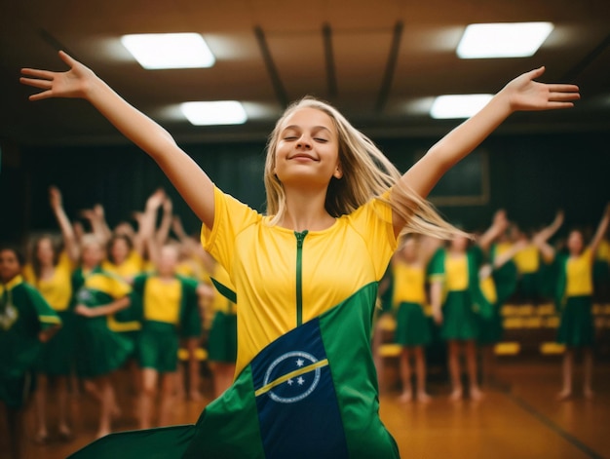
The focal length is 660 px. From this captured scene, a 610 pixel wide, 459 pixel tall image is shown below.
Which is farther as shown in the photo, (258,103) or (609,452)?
(258,103)

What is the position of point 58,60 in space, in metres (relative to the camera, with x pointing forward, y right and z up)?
(4.73, -1.75, 1.20)

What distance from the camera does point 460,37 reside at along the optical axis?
17.4ft

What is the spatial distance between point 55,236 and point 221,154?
2.70 m

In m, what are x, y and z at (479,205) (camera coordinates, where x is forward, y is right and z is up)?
(9.99, 2.63, 0.37)

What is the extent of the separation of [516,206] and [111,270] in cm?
646

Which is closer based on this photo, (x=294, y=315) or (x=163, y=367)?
(x=294, y=315)

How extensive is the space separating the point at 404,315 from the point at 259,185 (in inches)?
150

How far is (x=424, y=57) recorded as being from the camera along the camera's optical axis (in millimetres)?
5844

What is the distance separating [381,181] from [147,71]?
4.28 metres

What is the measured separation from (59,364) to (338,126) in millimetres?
4093

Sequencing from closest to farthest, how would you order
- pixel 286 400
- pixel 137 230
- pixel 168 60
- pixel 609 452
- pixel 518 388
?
pixel 286 400 → pixel 609 452 → pixel 168 60 → pixel 518 388 → pixel 137 230

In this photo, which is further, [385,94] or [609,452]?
[385,94]

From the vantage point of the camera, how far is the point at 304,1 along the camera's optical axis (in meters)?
4.59

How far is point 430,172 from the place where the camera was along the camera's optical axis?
1.51 m

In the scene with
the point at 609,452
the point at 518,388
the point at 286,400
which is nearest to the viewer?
the point at 286,400

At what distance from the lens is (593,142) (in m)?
9.81

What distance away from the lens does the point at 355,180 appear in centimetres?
174

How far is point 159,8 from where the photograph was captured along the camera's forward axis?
4.51 meters

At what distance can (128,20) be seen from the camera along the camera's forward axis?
187 inches

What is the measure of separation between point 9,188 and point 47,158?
1689 millimetres

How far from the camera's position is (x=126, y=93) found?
16.2ft

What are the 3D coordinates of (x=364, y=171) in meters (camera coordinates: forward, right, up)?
(1.71, 0.15, 0.15)
